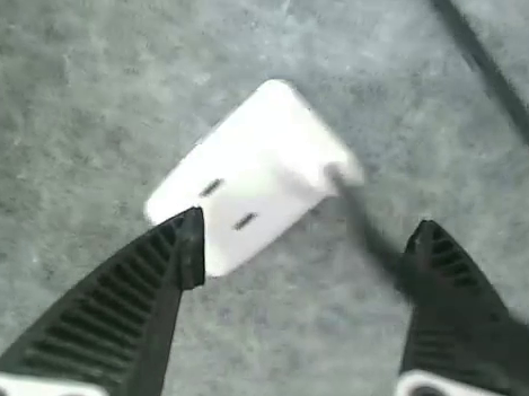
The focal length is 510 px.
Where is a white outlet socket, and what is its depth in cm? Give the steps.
Pixel: (255, 167)
Endpoints: (205, 136), (288, 228)
Size in pixels = √((288 - 205)² + (228 - 136)²) = 124 px
Real size ≈ 3.6 cm
Distance from the camera = focal length × real size / size in pixels = 510 × 3.6 / 124 = 14.8 cm
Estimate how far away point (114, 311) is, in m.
0.092
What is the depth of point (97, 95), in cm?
14.3
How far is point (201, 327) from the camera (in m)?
0.156
